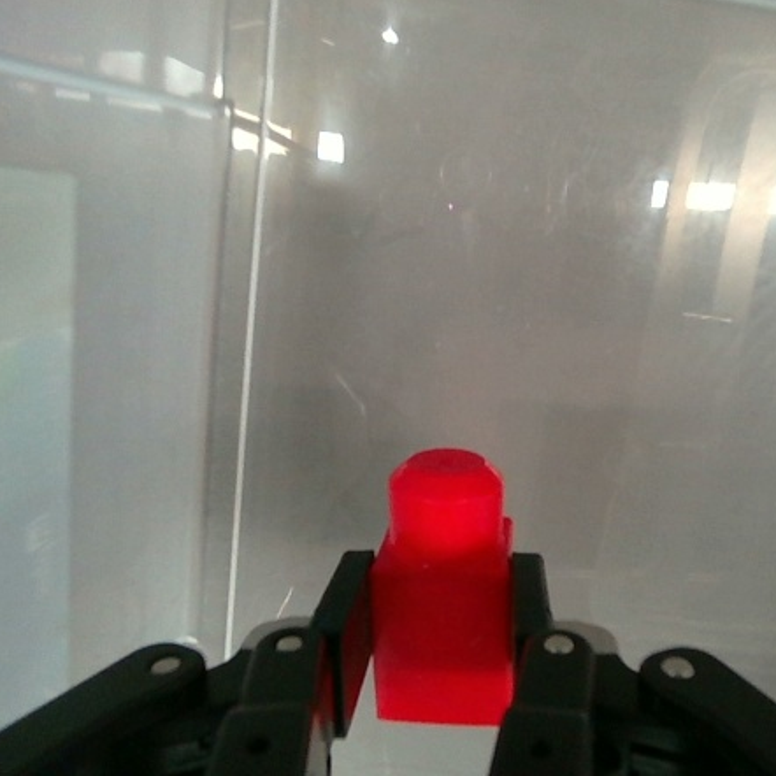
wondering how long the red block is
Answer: 6.0 cm
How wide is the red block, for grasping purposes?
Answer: 3.0 cm
